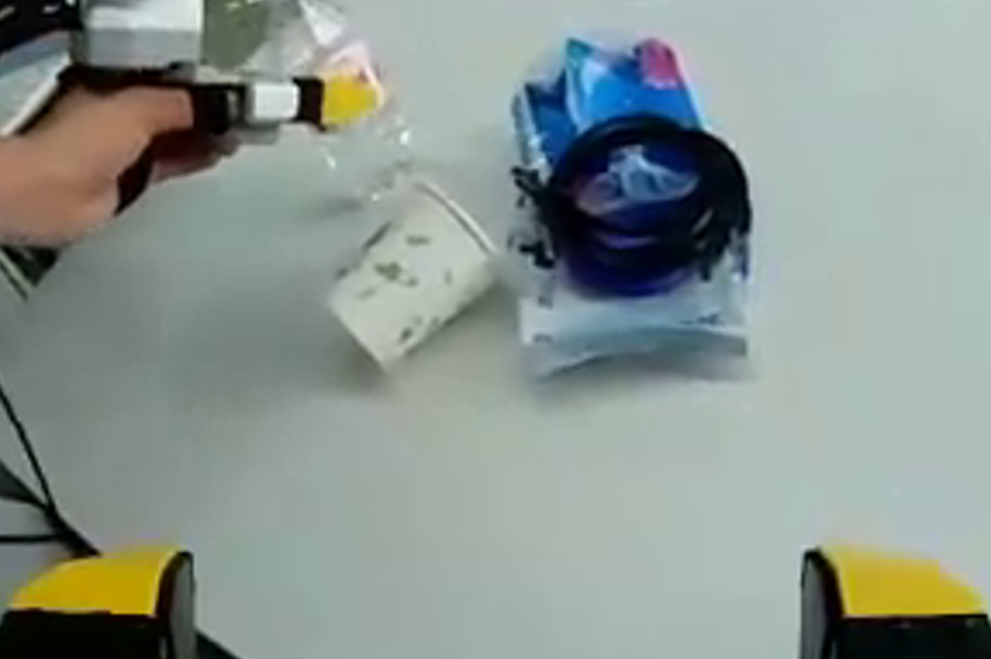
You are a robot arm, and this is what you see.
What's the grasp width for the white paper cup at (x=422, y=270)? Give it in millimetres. approximately 55 millimetres
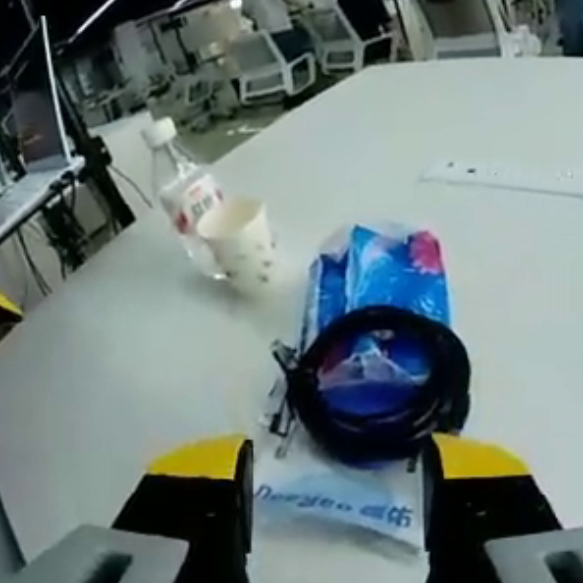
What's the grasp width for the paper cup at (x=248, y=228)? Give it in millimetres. approximately 53 millimetres
